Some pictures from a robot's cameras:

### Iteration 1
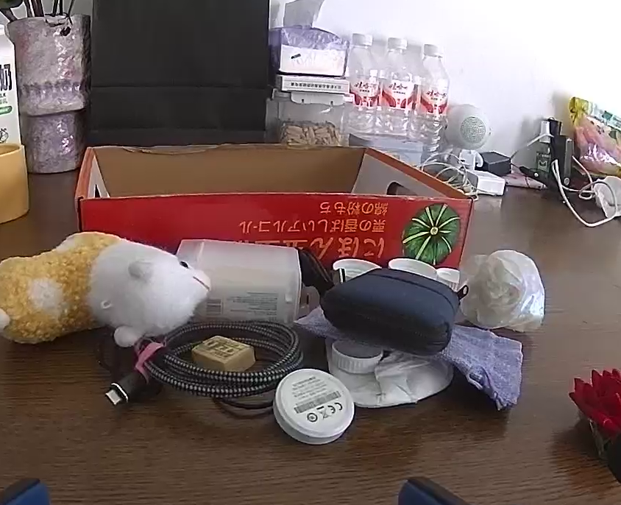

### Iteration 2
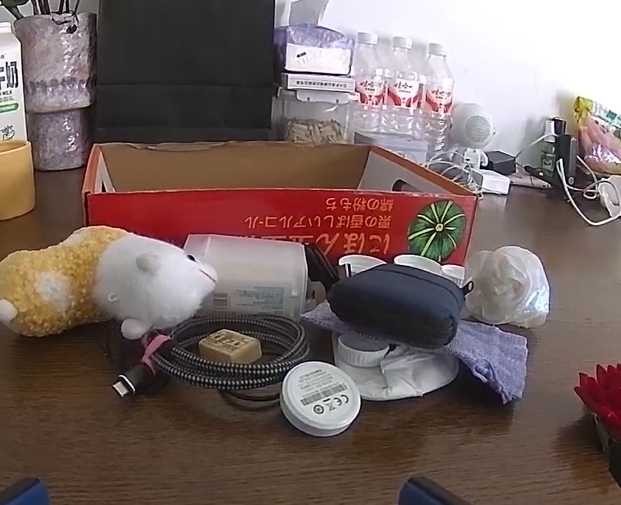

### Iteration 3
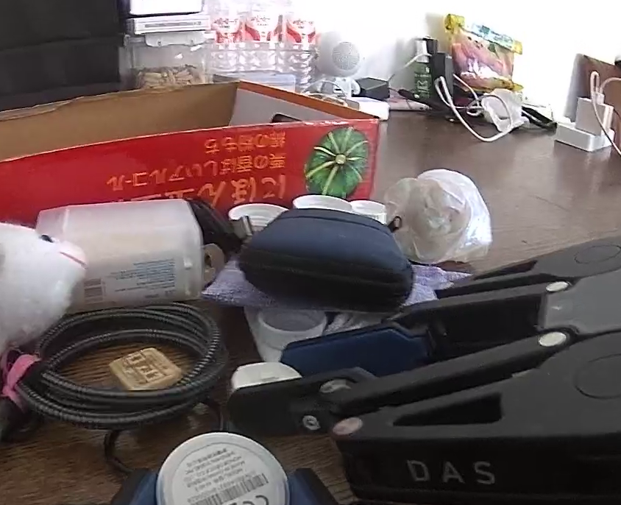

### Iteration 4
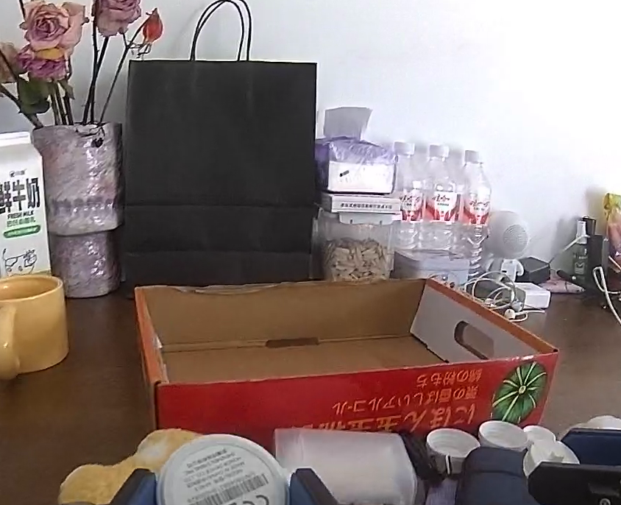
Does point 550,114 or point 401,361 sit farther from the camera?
Point 550,114.
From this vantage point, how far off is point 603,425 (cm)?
Approximately 33.3cm.
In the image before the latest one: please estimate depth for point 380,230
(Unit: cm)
Approximately 26.8cm.
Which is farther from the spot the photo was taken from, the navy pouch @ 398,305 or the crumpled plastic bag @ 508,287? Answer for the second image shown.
The crumpled plastic bag.
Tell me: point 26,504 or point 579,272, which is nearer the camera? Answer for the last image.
Point 26,504.
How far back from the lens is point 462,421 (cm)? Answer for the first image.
Approximately 28.6cm.
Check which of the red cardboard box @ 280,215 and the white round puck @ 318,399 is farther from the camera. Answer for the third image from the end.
The red cardboard box.
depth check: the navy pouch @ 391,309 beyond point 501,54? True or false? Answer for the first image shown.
False.
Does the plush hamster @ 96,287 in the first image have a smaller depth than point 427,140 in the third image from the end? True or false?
True.
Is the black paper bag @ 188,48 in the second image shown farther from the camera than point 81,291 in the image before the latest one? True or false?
True.
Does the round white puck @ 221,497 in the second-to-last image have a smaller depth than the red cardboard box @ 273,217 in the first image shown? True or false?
True.
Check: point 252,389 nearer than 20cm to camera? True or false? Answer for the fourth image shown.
False.
